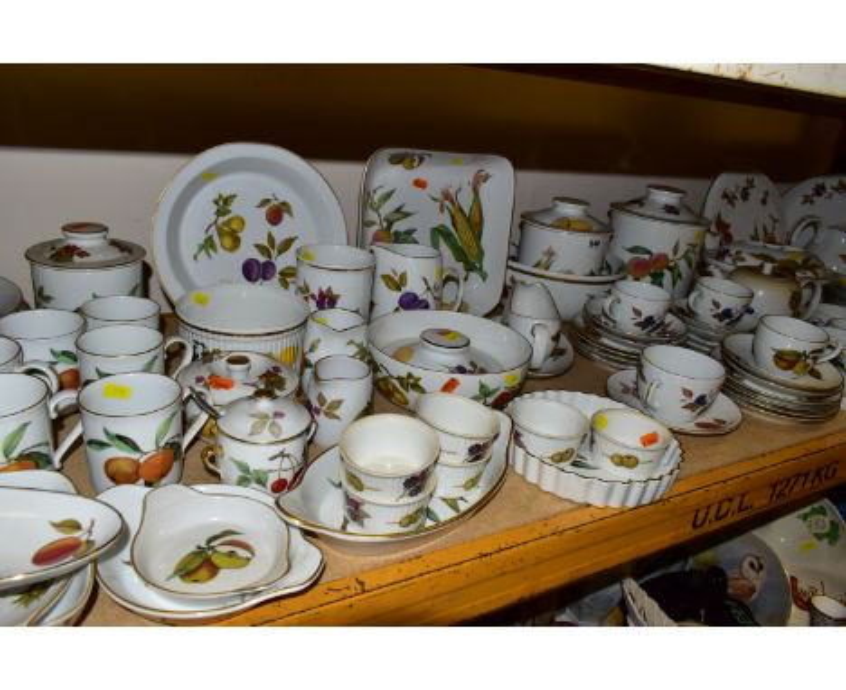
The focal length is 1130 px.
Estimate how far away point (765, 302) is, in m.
1.489
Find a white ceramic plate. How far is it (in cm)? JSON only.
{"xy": [329, 501], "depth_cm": 108.7}
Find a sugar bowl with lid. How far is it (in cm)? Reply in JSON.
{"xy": [84, 266], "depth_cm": 119.6}
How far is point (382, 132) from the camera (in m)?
1.480
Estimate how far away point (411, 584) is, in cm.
105.0
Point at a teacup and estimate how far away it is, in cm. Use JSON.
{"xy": [134, 430], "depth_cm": 103.3}
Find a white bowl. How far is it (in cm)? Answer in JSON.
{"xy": [432, 378], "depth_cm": 118.5}
